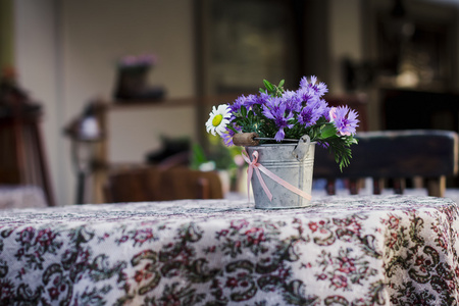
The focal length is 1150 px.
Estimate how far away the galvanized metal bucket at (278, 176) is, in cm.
179.9
